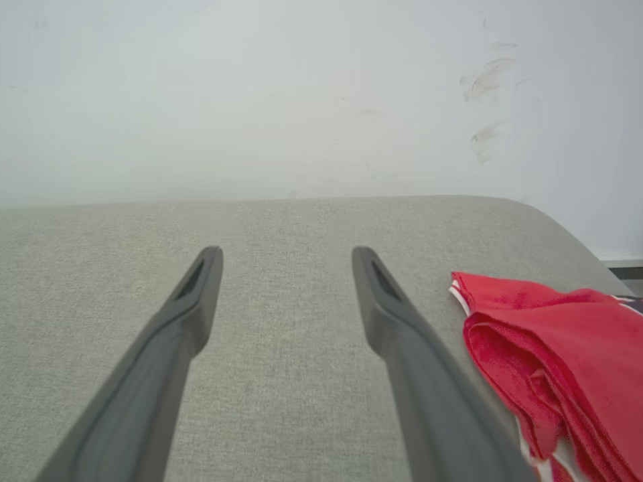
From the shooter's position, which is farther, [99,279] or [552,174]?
[552,174]

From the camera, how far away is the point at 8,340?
245 mm

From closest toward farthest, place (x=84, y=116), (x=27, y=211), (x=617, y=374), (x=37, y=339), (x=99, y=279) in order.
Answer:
(x=617, y=374), (x=37, y=339), (x=99, y=279), (x=27, y=211), (x=84, y=116)

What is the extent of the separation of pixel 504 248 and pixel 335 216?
0.611 ft

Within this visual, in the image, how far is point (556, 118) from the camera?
1.954 ft

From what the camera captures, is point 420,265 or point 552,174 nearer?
point 420,265

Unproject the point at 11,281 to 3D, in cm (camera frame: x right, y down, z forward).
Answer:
(-32.7, 4.3, 30.3)

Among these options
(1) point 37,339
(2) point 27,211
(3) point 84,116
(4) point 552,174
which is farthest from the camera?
(4) point 552,174

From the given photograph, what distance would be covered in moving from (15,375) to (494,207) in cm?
53.7

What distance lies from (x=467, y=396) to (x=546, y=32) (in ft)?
2.155

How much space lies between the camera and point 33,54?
493mm

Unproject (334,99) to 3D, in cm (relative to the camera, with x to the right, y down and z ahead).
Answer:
(2.1, -24.6, 56.6)

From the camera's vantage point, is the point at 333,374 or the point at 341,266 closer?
the point at 333,374

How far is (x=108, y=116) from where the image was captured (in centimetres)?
55.8

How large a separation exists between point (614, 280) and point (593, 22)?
42.6cm

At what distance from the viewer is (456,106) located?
0.581 metres

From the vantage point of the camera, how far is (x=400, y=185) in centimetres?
66.4

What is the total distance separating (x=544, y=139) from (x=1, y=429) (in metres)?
0.812

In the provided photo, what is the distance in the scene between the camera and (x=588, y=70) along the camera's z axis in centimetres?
55.2

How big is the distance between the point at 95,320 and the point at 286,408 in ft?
0.609

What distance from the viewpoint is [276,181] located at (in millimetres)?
650

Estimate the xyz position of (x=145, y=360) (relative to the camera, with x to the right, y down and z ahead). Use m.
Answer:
(-0.037, 0.026, 0.066)

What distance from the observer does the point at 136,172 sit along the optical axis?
0.622 metres
